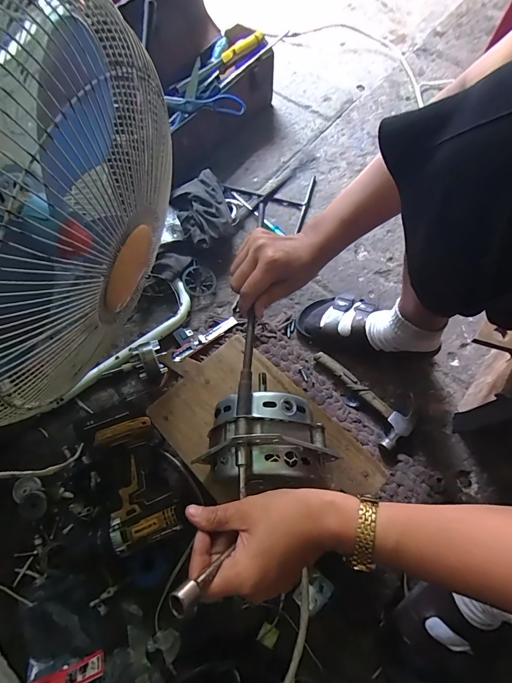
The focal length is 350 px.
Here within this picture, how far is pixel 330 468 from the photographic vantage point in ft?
1.441

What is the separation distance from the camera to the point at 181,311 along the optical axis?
0.675 meters

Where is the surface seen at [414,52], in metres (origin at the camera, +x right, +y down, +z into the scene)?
(0.429, -0.788, 0.984)

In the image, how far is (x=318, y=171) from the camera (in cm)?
83.2

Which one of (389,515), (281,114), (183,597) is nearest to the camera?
(183,597)

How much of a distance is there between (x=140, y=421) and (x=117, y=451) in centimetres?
8.0

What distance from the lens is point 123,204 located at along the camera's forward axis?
1.056 feet

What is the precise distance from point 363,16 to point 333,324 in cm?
100.7

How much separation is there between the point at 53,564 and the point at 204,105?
0.896m

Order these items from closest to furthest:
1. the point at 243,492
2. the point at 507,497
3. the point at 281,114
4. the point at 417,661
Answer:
the point at 243,492, the point at 417,661, the point at 507,497, the point at 281,114

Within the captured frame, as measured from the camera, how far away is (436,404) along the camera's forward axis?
633 mm

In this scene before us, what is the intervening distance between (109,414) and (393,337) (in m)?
0.467

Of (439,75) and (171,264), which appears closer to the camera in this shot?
(171,264)

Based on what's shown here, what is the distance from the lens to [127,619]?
1.587 feet

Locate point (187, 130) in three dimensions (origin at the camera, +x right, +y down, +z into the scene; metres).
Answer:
(-0.150, -0.459, 0.759)

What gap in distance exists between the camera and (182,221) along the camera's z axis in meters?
0.716

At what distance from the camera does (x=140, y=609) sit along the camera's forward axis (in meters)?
0.493

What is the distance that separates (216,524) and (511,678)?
485 mm

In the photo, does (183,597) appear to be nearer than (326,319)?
Yes

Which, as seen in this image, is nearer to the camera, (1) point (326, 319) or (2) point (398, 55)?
(1) point (326, 319)

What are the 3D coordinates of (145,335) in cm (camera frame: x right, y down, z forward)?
(-21.2, -1.2, 65.2)

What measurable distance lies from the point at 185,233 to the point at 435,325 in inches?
19.58

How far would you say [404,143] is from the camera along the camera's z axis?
28.2 cm
